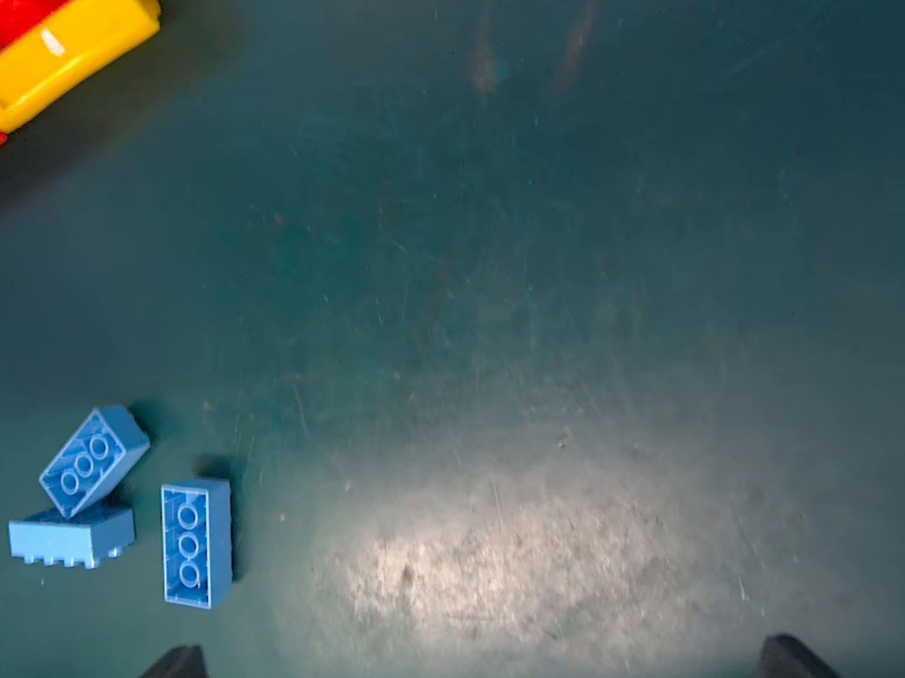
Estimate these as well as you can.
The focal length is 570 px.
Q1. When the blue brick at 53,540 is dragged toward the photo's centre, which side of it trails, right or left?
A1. left

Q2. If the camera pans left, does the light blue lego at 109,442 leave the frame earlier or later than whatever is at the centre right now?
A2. later

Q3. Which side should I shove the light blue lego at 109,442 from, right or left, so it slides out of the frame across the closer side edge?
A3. right

